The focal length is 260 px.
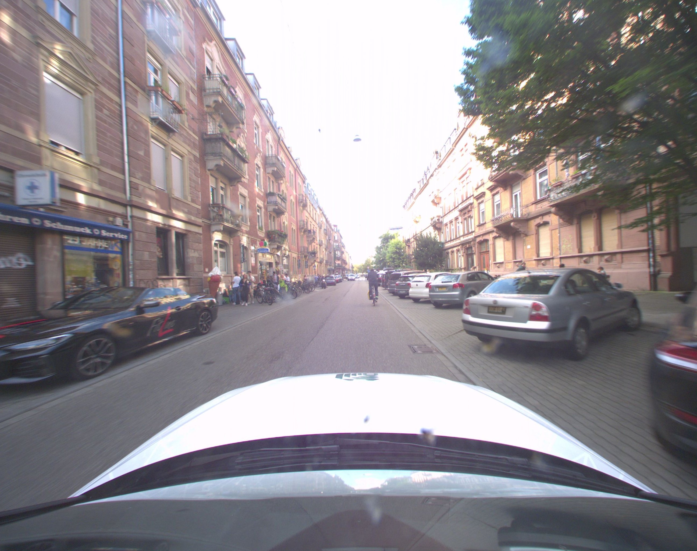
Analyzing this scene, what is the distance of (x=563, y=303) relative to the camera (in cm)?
413

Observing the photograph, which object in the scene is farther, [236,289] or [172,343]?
[236,289]

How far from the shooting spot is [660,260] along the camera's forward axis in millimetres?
10253

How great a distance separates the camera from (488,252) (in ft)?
81.0

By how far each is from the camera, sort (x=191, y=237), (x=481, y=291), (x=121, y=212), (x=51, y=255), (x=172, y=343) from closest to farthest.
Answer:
1. (x=481, y=291)
2. (x=172, y=343)
3. (x=51, y=255)
4. (x=121, y=212)
5. (x=191, y=237)

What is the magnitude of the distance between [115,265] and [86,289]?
1.28 metres

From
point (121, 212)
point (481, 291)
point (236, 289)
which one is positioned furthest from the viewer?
point (236, 289)

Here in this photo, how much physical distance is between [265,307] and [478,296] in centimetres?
1014

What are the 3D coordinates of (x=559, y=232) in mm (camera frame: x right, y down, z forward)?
(12184, -2409, 15440)

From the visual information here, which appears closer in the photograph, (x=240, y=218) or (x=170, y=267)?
(x=170, y=267)

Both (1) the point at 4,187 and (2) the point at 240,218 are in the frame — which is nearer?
(1) the point at 4,187

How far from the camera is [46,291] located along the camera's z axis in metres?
6.85

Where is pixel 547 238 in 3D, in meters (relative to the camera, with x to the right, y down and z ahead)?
(12.40, -2.25, 16.64)

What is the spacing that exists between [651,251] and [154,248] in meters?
19.8

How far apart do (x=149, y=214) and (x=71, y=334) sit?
794 cm

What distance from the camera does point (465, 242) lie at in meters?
28.8

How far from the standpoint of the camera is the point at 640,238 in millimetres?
10873

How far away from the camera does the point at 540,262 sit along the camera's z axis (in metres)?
17.2

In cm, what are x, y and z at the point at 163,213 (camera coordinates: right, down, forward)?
(-774, -242, 1063)

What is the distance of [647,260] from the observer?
10630 mm

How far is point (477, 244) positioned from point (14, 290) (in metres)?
28.8

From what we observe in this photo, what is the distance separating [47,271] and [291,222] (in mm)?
25412

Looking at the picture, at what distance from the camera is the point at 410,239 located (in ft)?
195
